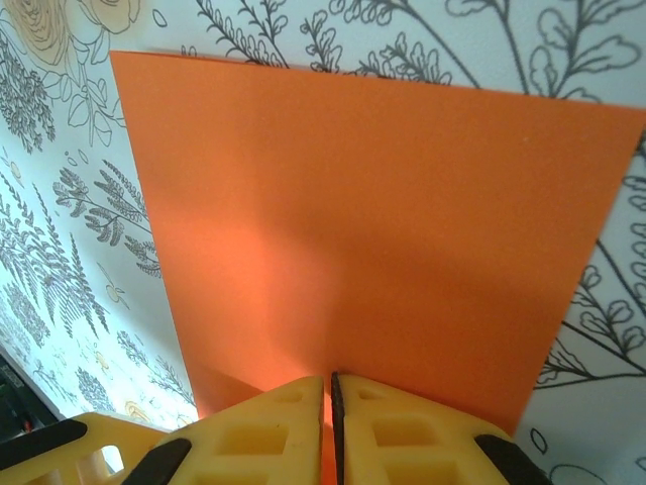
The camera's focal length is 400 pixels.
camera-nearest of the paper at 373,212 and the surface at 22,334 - the paper at 373,212
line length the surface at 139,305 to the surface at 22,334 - 24 centimeters
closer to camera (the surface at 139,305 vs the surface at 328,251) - the surface at 328,251
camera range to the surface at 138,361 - 17 centimeters
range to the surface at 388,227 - 7 centimeters
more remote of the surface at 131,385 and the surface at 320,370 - the surface at 131,385
